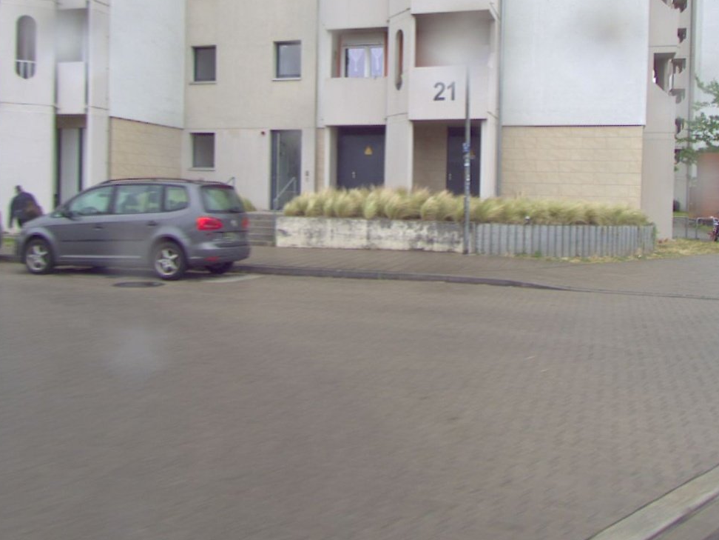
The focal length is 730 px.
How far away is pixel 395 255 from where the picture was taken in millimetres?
15479

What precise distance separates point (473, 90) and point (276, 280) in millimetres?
8531

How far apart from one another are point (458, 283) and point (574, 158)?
29.5 ft

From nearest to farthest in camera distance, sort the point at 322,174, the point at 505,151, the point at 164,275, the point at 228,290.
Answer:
the point at 228,290, the point at 164,275, the point at 505,151, the point at 322,174

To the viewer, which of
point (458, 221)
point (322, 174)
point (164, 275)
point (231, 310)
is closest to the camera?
point (231, 310)

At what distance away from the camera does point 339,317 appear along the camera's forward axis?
8.45 metres

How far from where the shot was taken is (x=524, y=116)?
19621 mm

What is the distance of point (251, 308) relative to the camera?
9009 mm

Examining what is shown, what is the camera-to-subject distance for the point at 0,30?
60.1 feet

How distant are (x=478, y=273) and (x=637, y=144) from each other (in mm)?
8753

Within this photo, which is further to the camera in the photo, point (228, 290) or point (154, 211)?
point (154, 211)

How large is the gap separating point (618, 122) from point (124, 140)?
13.3 meters

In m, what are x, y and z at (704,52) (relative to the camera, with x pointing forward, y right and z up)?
(60.22, 29.11, 17.61)

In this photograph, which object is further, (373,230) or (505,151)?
(505,151)

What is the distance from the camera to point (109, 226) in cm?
1238

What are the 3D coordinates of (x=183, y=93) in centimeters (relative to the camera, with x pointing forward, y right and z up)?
(2268, -548, 529)

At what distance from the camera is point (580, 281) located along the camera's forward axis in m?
12.3

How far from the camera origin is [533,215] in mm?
16488

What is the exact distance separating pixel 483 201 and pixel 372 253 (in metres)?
3.02

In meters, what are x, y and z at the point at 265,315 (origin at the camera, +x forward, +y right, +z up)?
(8.57, -1.08, -0.50)

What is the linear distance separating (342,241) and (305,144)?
5043mm

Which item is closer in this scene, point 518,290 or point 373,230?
point 518,290

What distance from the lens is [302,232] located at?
17.9m
